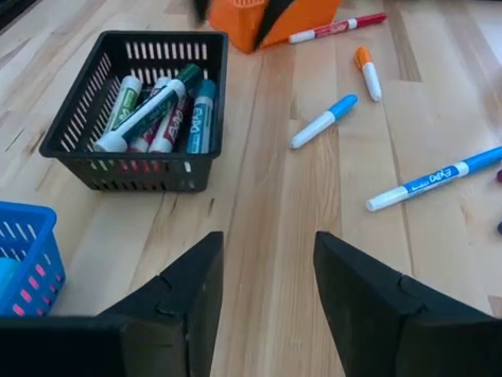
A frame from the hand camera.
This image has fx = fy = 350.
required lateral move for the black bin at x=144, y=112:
Left
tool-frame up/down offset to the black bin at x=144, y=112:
Up 22 mm
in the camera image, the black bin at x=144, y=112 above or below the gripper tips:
Above
